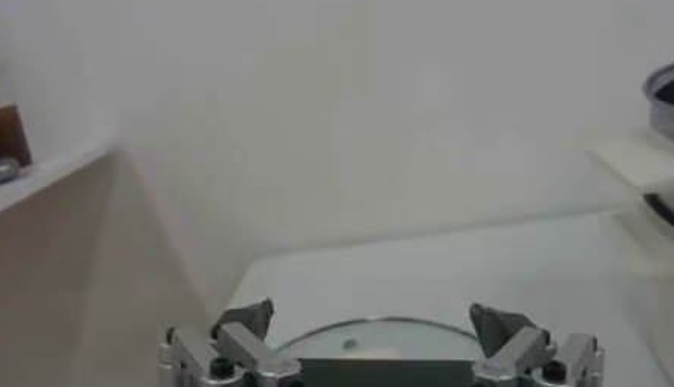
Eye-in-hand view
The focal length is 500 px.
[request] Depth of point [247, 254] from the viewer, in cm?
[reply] It's roughly 71.3 cm from the lens.
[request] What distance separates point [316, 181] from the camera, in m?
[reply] Point [316, 181] sits about 0.659 m away.
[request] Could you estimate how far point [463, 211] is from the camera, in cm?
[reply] I'd estimate 64.2 cm.
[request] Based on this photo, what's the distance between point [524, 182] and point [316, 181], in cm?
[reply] Around 26.4 cm.
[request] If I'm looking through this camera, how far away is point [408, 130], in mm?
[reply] Looks like 620 mm.
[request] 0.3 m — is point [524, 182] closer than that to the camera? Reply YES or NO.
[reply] NO
